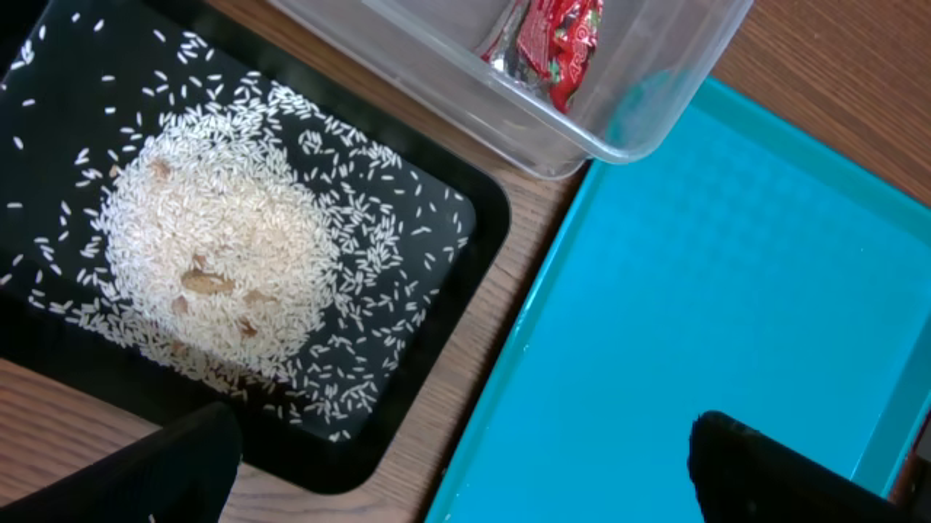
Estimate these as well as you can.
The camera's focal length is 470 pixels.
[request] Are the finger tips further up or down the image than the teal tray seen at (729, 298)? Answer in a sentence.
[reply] The finger tips are further down in the image.
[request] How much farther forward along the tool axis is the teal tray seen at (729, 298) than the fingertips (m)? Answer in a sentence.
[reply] The axial distance from the jaws to the teal tray seen at (729, 298) is 0.201 m.
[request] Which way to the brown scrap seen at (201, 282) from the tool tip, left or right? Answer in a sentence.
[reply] From the hand's current position, the brown scrap seen at (201, 282) is to the left.
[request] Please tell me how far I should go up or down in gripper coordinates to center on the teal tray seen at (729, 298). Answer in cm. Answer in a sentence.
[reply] The up/down offset of the teal tray seen at (729, 298) from the tool axis, in the tool frame, is 8.7 cm down.
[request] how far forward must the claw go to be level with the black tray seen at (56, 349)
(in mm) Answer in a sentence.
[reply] The forward offset of the black tray seen at (56, 349) from the gripper's fingertips along the approach axis is 121 mm.
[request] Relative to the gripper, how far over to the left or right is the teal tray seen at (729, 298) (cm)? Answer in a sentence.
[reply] The left/right displacement of the teal tray seen at (729, 298) relative to the tool tip is 17.5 cm to the right.
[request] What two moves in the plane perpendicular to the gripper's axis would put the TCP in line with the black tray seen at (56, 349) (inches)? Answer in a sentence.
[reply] The sideways and vertical offset from the gripper's axis to the black tray seen at (56, 349) is 8.1 in to the left and 2.8 in down.
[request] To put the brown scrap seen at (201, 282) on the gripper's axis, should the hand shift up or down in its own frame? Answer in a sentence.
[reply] For pointing at the brown scrap seen at (201, 282), the required vertical shift in the gripper frame is down.
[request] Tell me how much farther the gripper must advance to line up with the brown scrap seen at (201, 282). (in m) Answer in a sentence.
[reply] Along where the gripper points, the separation between its tips and the brown scrap seen at (201, 282) is 0.153 m.
